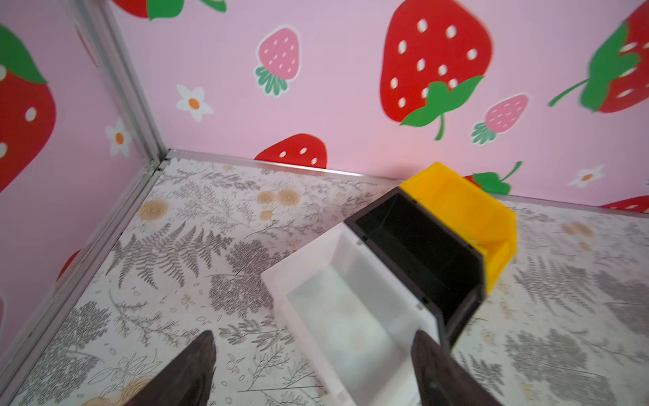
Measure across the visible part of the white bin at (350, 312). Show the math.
Real size ≈ 12.5 cm
Edges: (308, 358), (411, 292)
Apparent size = √((411 - 308)² + (358 - 292)²) = 122 px
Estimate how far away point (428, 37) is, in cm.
33.7
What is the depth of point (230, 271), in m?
0.317
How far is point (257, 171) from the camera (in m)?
0.445
